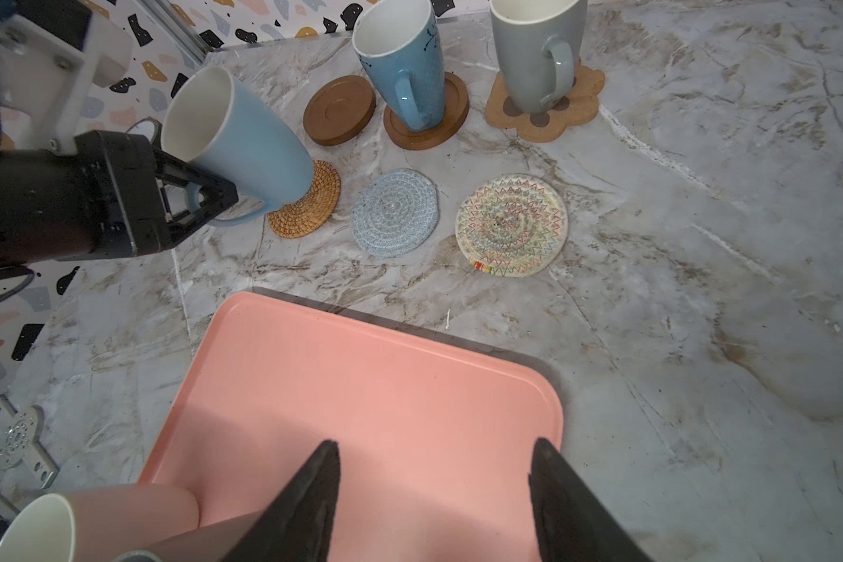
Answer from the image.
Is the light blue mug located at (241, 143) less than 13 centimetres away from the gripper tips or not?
No

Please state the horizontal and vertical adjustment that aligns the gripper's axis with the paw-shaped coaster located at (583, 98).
Right by 16.1 centimetres; up by 8.9 centimetres

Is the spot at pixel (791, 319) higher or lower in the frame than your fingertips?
Higher

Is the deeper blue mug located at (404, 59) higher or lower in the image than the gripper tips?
Higher

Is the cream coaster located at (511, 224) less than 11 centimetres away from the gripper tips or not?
No

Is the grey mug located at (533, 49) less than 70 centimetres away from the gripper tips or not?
Yes

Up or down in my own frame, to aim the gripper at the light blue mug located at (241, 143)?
Up

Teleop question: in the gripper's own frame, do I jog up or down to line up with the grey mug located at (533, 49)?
Up

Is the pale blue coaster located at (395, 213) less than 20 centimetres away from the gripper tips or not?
No

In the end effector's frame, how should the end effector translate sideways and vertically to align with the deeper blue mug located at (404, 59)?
Left by 2.3 centimetres; up by 11.9 centimetres

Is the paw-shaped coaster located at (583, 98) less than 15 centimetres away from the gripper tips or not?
No

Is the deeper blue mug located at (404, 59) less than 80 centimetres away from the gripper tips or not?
Yes

